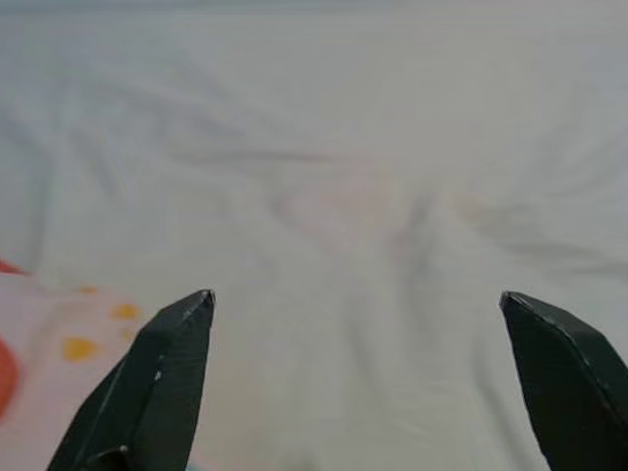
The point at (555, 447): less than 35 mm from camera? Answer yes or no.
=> no
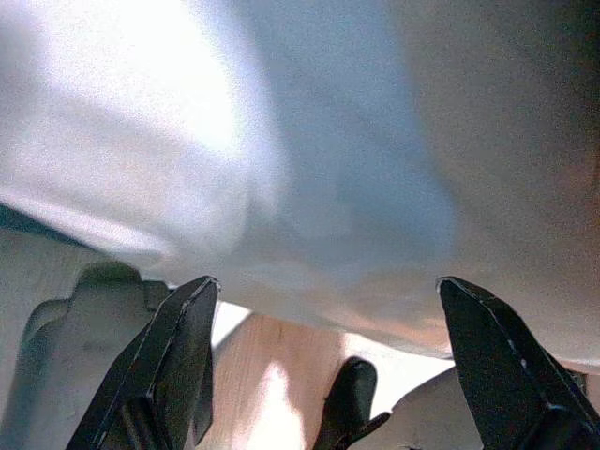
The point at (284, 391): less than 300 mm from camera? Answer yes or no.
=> no
